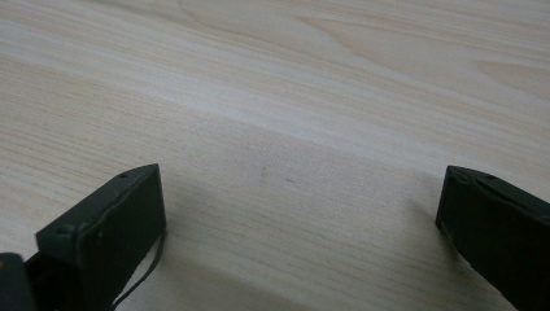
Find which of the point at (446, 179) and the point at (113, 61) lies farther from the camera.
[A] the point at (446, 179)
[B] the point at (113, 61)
[B] the point at (113, 61)
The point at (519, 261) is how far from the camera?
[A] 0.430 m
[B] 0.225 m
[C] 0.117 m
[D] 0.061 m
[D] 0.061 m
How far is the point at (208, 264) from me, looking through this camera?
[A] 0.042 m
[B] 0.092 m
[B] 0.092 m
